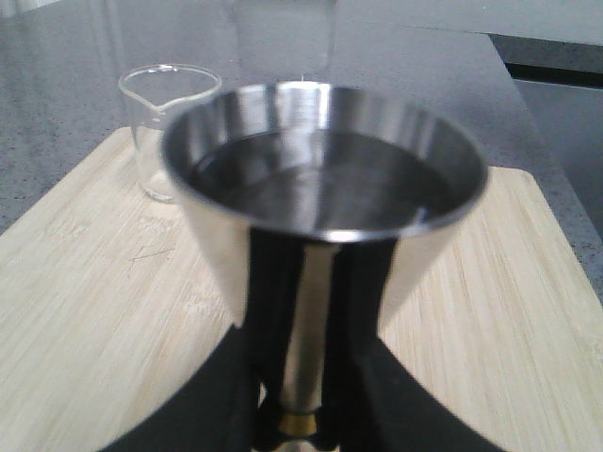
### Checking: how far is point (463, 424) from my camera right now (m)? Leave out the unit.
0.066

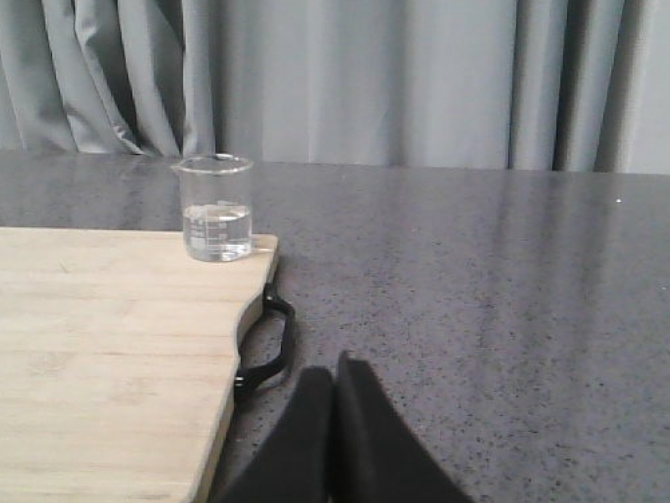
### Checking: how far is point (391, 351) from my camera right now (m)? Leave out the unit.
0.350

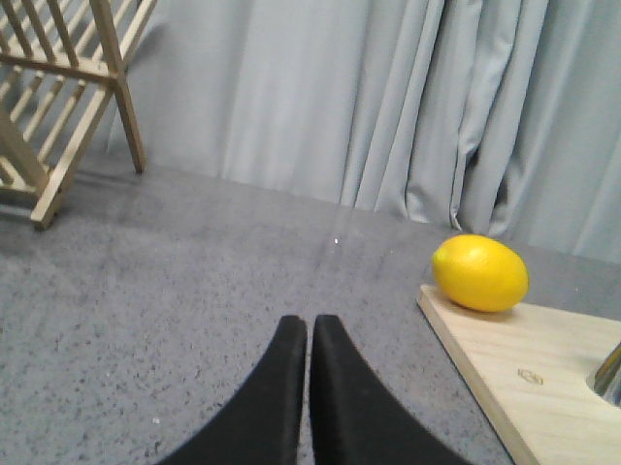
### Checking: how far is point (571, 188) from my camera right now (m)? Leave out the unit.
0.799

